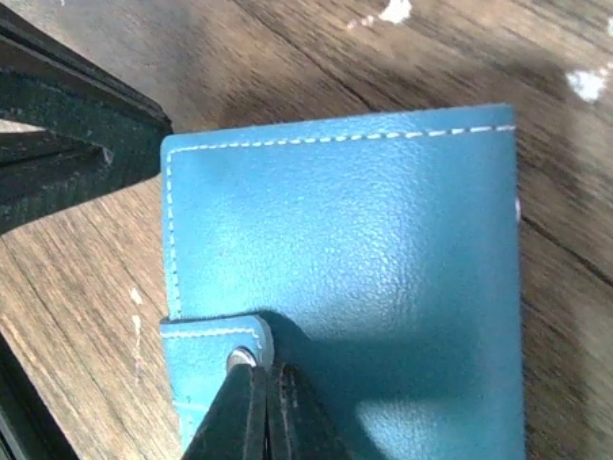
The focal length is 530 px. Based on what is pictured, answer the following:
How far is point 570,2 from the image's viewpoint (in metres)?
0.077

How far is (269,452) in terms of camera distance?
2.87 inches

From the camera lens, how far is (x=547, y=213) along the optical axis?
0.085 m

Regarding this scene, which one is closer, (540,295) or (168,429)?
(540,295)

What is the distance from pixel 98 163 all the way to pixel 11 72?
0.032 m

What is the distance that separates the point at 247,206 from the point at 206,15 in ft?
0.174

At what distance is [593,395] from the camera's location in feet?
0.286

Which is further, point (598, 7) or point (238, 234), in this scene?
point (238, 234)

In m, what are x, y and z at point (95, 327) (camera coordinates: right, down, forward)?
(-0.072, 0.033, 0.176)

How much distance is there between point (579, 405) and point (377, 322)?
0.035 meters

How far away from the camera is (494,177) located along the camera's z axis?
0.074 metres

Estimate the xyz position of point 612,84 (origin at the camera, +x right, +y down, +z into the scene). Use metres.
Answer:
(0.043, -0.020, 0.077)

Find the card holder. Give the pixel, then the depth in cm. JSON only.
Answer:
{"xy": [369, 273], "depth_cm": 8.3}

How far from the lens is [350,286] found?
0.085 metres

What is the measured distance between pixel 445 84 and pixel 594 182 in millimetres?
27

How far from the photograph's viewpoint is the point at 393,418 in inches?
3.36

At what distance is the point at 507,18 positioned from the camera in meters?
0.082

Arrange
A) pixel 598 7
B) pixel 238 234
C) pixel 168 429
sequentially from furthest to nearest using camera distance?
pixel 168 429 > pixel 238 234 > pixel 598 7
